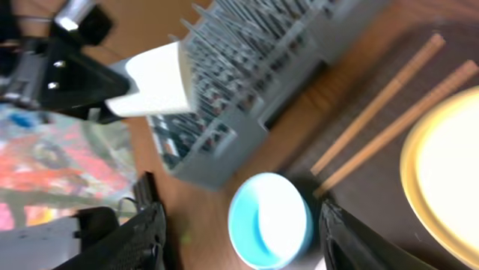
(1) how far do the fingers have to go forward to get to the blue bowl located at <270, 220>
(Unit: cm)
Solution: Estimated 20.2 cm.
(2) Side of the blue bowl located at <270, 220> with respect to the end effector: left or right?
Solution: Right, judging by the image.
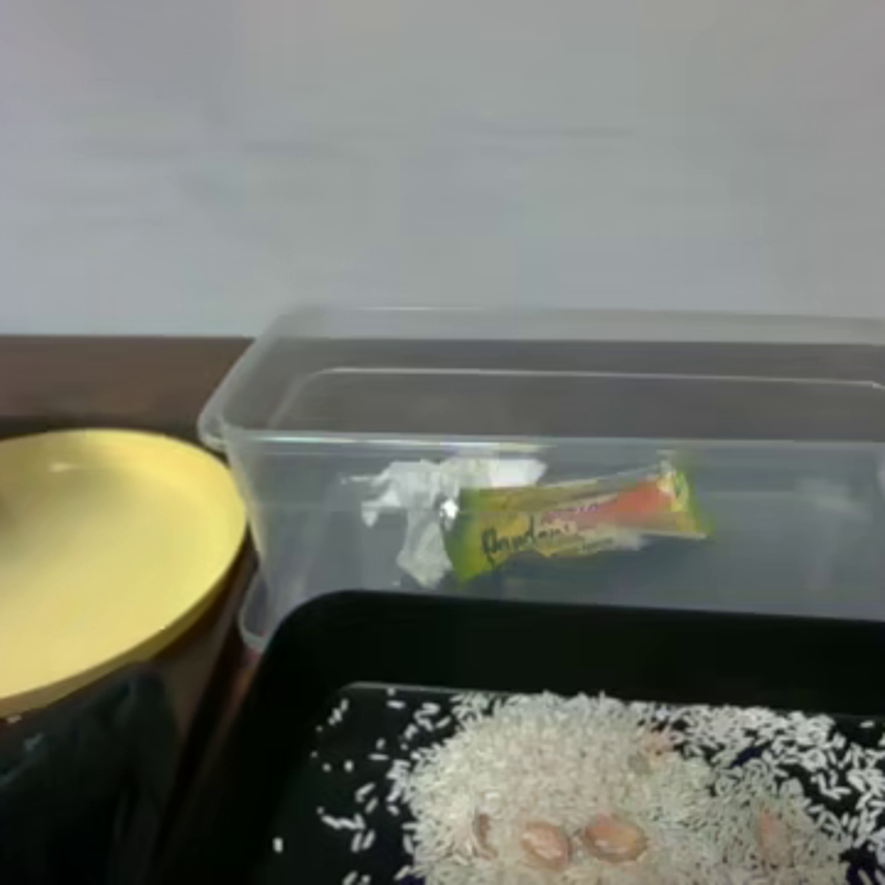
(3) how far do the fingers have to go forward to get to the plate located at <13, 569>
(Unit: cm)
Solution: Estimated 23.6 cm.
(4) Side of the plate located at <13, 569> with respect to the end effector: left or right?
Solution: Left, judging by the image.
